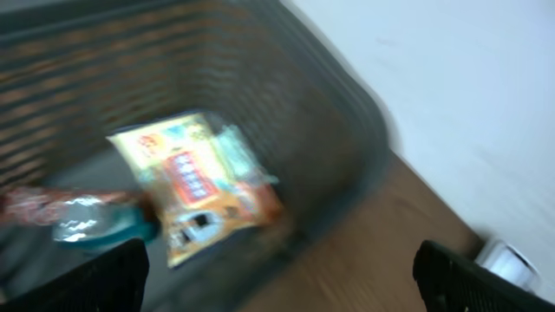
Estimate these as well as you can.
Input: Sideways bump of the pale green packet at pixel <236, 145> with the gripper: trailing edge is right or left, camera view?
(1) left (2) right
Output: (2) right
Input: Would shifting the reddish packet at pixel <25, 204> to the left, in the camera's view, reduce its clearance from the pale green packet at pixel <236, 145>?
(1) yes (2) no
Output: (2) no
